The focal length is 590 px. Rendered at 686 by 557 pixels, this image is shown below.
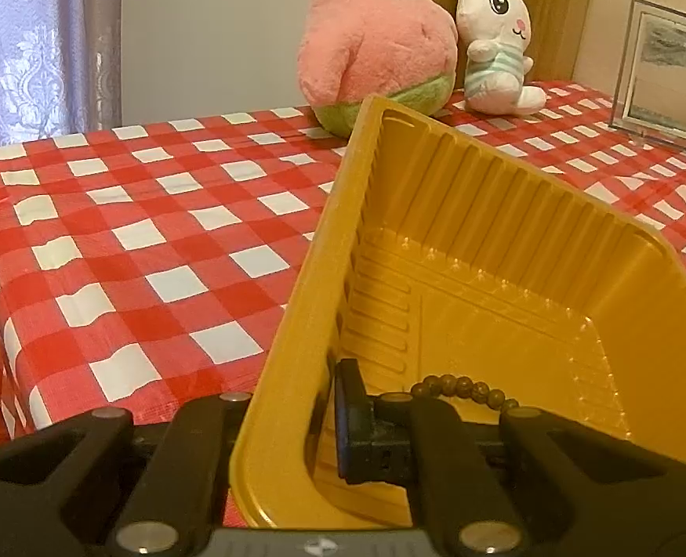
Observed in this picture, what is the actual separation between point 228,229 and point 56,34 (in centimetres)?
105.0

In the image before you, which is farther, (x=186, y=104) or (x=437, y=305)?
(x=186, y=104)

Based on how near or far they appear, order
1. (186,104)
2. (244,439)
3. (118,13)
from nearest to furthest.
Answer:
(244,439), (186,104), (118,13)

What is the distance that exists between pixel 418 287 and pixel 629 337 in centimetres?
13.0

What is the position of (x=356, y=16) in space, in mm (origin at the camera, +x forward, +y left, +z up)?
(460, -13, 221)

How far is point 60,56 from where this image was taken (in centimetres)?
113.6

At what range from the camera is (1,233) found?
32.5 cm

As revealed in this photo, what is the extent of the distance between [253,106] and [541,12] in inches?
17.19

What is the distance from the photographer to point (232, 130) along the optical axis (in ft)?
1.678

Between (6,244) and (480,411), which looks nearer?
(480,411)

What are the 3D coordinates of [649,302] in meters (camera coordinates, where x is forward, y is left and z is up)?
(0.305, -0.177, -0.017)

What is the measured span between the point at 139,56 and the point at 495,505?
1.196 m

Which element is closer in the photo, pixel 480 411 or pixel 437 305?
pixel 480 411

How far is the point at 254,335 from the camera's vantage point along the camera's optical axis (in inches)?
11.33

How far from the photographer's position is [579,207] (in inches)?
12.66

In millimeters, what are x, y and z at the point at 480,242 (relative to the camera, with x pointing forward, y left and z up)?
(333, -80, 20)

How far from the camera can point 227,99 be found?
808 millimetres

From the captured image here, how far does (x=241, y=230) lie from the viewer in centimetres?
36.9

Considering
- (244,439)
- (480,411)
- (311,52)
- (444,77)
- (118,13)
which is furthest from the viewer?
(118,13)

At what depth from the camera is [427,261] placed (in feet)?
1.069

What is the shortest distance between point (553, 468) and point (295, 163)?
41.7 centimetres

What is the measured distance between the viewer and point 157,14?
94.8 cm

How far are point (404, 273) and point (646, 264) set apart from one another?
6.04 inches
